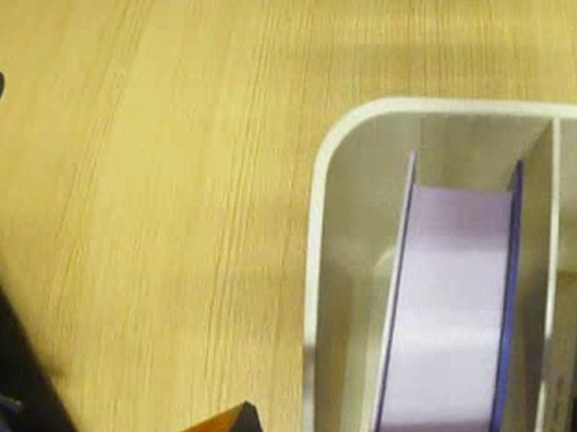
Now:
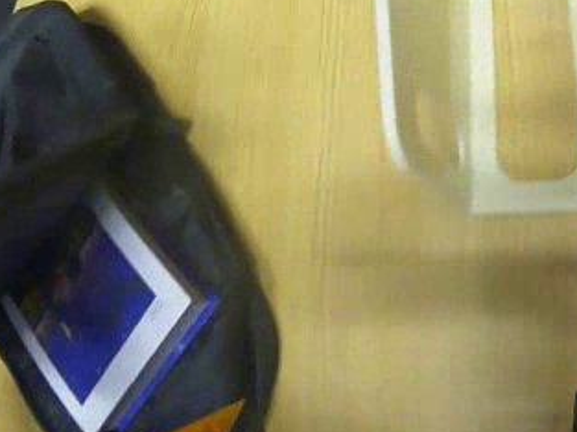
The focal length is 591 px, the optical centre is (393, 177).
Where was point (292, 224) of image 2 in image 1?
out of view
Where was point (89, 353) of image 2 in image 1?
out of view
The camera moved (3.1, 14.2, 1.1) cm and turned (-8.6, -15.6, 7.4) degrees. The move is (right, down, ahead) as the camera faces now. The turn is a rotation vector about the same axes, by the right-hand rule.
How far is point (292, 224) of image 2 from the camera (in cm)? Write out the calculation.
In image 1: out of view, so can't triangulate
Depth by eye: about 37.8 cm
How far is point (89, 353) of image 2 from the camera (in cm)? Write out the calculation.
In image 1: out of view, so can't triangulate
Depth by eye: about 36.3 cm
